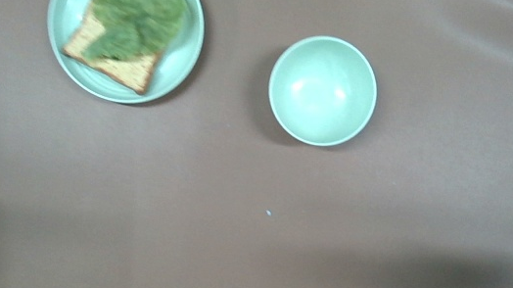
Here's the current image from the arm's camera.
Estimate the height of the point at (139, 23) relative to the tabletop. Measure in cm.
About 3.0 centimeters

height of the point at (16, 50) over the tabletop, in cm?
About 0.0 centimeters

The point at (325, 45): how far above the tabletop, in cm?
About 3.7 centimeters

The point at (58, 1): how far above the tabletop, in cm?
About 1.7 centimeters

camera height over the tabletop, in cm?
About 53.8 centimeters

